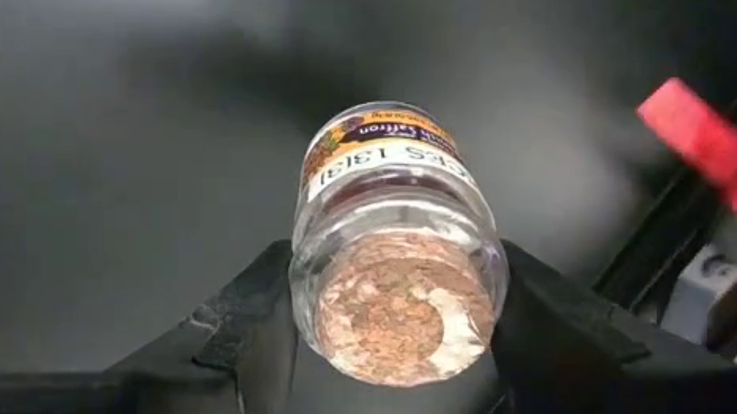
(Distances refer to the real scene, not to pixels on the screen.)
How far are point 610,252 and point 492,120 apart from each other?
2.79 inches

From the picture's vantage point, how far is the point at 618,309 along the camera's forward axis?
0.077 metres

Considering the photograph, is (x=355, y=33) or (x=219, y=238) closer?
(x=355, y=33)

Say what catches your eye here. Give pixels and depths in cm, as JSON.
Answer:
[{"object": "small spice jar", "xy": [394, 284], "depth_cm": 8.2}]

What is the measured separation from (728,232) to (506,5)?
0.099m

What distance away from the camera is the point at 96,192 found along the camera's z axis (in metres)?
0.164

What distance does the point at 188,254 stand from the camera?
0.177 meters

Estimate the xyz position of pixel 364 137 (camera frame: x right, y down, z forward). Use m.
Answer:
(-0.001, -0.014, 0.105)

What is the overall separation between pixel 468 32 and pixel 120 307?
153mm

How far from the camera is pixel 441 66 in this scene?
15.5 cm

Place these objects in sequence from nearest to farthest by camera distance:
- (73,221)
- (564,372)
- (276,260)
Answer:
(564,372)
(276,260)
(73,221)

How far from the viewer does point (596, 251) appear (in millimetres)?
190

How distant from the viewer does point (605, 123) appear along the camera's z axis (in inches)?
6.61

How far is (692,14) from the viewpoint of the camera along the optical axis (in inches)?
6.08

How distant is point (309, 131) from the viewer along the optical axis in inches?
6.34

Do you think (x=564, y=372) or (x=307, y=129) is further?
(x=307, y=129)

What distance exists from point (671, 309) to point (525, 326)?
126 millimetres

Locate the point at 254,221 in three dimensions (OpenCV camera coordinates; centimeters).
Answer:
(-3.9, 0.5, 17.3)
